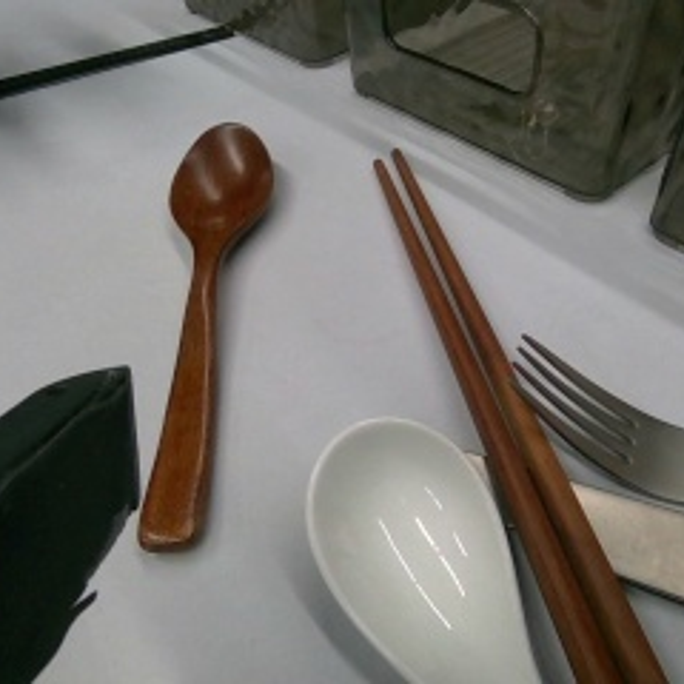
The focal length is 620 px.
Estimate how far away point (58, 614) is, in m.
0.07
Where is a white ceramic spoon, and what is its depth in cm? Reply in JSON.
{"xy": [406, 537], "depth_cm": 13.6}
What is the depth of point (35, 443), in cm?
6.3
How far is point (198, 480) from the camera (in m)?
0.16
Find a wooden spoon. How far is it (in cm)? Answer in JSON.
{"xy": [223, 178], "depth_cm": 23.8}
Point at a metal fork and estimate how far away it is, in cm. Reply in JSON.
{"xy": [662, 460], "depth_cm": 15.9}
